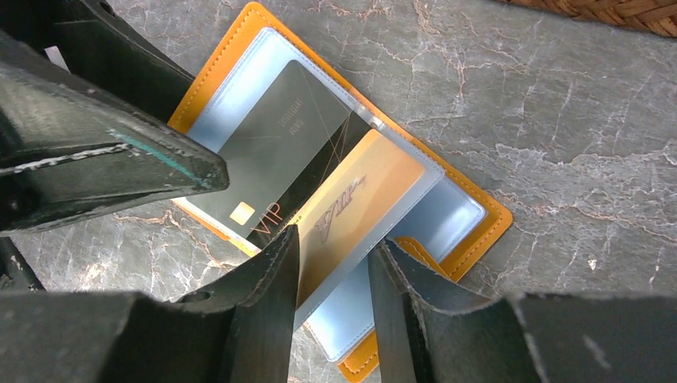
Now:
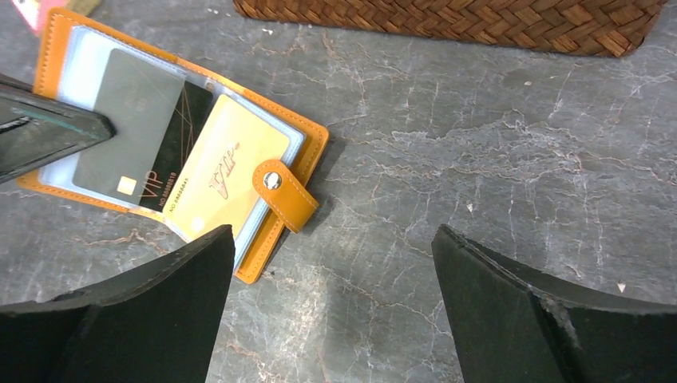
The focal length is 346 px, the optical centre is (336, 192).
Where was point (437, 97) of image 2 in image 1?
[568, 106]
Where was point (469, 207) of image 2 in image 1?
[591, 264]
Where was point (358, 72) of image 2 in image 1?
[458, 54]
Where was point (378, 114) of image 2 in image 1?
[480, 117]
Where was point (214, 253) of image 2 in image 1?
on the gripper
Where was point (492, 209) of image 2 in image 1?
[626, 273]
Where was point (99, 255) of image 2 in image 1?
[130, 233]
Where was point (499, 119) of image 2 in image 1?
[658, 149]
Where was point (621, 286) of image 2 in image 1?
out of view
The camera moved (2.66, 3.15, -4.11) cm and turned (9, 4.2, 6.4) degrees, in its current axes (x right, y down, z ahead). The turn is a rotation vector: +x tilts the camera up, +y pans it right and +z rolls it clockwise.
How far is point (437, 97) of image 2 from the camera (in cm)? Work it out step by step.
Same point in image 1: (568, 106)
Lens distortion: small
Corrected for the turn = (568, 106) rotated by (-9, -4.2, -6.4) degrees = (520, 142)
Parallax in x = 520 − 437 = 83 px
Pixels from centre = 520 − 336 = 184 px
Depth = (focal length × move right − pixels from centre × move ahead) ÷ parallax = (346 × 2.66 − 184 × (-4.11)) ÷ 83 = (920.36 − (-756.24)) ÷ 83 = 1676.6 ÷ 83 = 20.2 cm
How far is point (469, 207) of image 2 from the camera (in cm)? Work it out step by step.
Same point in image 1: (591, 264)
Lens distortion: small
Corrected for the turn = (591, 264) rotated by (-9, -4.2, -6.4) degrees = (572, 290)
Parallax in x = 572 − 469 = 103 px
Pixels from centre = 572 − 336 = 236 px
Depth = (focal length × move right − pixels from centre × move ahead) ÷ parallax = (346 × 2.66 − 236 × (-4.11)) ÷ 103 = (920.36 − (-969.96)) ÷ 103 = 1890.32 ÷ 103 = 18.4 cm
